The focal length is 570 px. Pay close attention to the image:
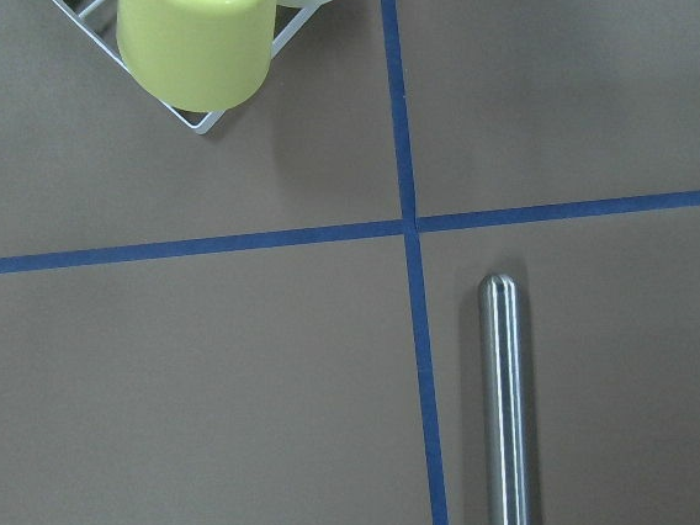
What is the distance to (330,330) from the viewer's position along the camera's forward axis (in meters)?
0.368

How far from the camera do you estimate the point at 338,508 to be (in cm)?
36.2

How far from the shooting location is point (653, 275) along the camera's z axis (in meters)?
0.364

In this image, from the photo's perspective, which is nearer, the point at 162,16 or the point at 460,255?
the point at 162,16

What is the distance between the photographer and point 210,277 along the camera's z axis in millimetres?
372

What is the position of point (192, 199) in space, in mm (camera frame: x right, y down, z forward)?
(-102, -41, 375)

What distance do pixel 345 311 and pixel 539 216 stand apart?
0.139 meters

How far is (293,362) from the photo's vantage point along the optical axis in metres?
0.368

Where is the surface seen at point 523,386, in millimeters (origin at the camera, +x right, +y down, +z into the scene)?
(107, 77, 352)

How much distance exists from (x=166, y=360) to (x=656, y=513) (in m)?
0.328

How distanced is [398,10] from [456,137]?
3.60 inches

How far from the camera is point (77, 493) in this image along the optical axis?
1.205ft

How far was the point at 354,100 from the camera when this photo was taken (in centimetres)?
37.6

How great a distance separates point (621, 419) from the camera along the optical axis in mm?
359

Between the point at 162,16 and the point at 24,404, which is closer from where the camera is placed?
the point at 162,16

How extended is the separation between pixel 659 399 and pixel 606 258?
97mm

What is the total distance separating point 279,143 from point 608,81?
8.55 inches

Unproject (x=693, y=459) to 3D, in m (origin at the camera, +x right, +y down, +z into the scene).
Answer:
(0.219, 0.126, 0.356)

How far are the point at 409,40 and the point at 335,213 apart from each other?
0.123m

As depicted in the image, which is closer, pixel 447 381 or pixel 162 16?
pixel 162 16

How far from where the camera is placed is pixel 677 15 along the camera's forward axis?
372 millimetres
